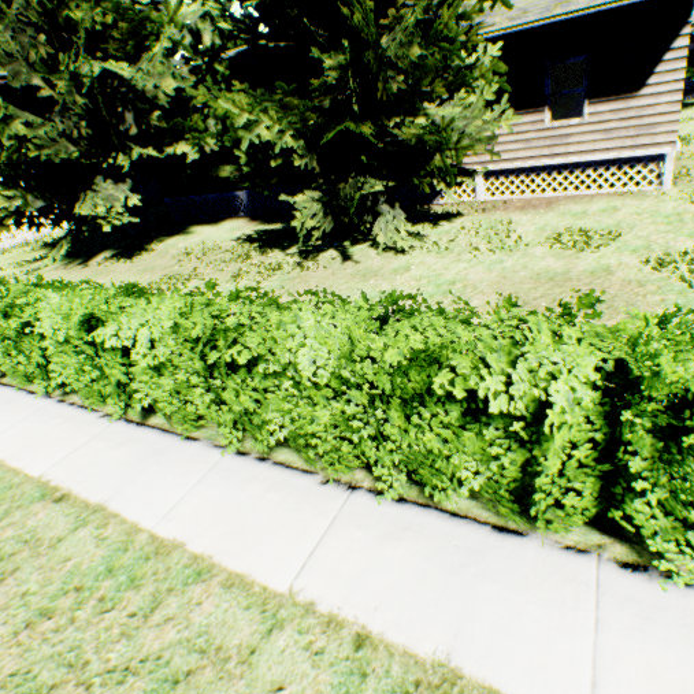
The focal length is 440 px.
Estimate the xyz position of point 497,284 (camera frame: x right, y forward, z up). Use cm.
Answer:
(289, 814, 123)

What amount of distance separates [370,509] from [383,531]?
28cm

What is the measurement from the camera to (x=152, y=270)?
1404cm

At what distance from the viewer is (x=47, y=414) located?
725cm

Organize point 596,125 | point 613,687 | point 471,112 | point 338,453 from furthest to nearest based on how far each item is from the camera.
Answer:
point 596,125 → point 471,112 → point 338,453 → point 613,687

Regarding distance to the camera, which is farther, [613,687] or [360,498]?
[360,498]

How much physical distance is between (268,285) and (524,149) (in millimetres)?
8383

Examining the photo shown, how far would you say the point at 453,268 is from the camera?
9.21 meters

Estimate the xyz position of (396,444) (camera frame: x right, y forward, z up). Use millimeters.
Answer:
(456, 3999, -859)

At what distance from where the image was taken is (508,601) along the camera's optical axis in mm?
3318

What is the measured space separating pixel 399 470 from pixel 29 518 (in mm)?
4160

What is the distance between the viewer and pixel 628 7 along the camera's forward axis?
370 inches

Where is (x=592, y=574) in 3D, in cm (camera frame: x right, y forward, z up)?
(186, 333, -170)

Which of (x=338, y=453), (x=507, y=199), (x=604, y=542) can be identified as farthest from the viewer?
(x=507, y=199)

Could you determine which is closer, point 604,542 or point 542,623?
point 542,623

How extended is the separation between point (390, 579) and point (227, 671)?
1.32m

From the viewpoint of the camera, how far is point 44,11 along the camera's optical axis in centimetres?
1206

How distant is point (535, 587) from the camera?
3350 mm

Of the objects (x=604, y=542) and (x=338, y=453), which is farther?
(x=338, y=453)

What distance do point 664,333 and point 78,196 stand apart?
17.6 m

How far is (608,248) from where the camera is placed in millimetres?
8496

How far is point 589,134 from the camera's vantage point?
36.5 feet

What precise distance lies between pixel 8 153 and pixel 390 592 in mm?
15153
